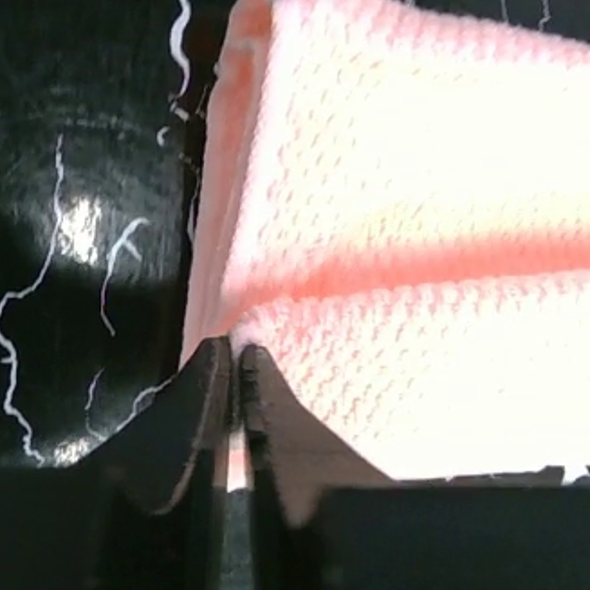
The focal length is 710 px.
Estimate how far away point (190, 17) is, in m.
0.159
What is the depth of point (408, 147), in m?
0.159
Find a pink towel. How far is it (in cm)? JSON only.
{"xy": [509, 249], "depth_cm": 18.7}
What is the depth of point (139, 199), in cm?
16.1
